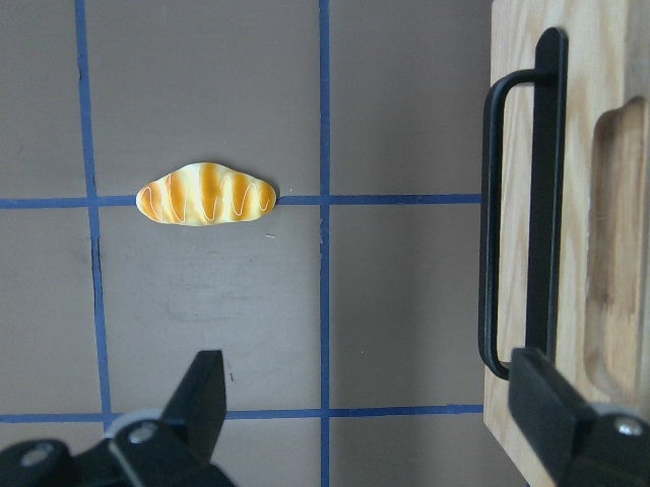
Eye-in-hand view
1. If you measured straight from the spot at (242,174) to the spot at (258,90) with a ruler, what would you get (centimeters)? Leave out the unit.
8.4
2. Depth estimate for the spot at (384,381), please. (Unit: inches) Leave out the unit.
20.4
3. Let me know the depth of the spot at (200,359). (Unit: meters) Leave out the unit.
0.135
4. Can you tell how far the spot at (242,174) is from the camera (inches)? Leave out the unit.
18.2
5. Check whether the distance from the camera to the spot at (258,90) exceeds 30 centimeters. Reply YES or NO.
YES
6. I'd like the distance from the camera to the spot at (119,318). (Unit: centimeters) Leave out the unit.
49.5
